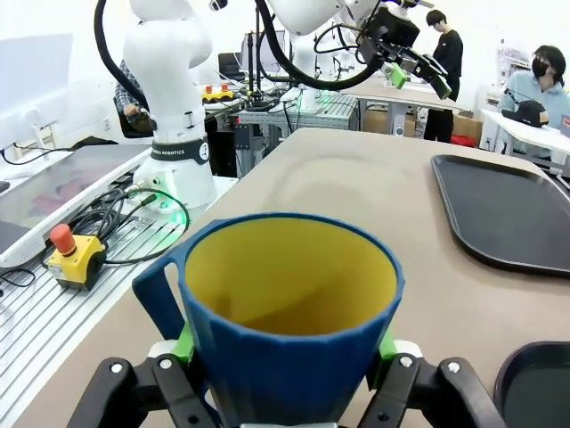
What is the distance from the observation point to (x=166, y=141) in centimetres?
60.2

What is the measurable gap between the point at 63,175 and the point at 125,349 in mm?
786

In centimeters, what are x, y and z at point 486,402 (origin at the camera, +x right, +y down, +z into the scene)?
(5.9, 5.3, 7.0)

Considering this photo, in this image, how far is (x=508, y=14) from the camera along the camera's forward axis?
3.045 metres

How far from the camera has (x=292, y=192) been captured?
44.0 centimetres

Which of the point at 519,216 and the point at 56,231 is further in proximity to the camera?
the point at 56,231

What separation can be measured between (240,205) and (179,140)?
0.286 meters

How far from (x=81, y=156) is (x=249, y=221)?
103.8 centimetres

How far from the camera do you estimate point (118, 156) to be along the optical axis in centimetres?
86.4

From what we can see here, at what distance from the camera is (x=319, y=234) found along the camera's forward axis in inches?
5.01

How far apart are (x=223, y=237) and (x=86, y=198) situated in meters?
0.681

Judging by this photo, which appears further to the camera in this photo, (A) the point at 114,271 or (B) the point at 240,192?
(A) the point at 114,271

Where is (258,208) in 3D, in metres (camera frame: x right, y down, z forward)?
(-0.034, -0.017, 0.399)

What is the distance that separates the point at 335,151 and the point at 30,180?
87.4 cm

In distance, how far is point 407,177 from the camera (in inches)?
19.22

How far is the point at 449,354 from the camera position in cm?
20.1

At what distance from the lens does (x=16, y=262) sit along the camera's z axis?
0.448 meters

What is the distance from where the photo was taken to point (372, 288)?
0.113 metres

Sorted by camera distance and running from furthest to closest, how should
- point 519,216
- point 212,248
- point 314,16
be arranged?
point 314,16, point 519,216, point 212,248

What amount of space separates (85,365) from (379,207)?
36.6cm

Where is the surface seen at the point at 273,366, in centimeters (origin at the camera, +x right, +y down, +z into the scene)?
(-0.3, 3.8, 7.8)

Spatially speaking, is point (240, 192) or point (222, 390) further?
point (240, 192)

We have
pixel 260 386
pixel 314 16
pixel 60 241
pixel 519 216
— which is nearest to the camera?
pixel 260 386
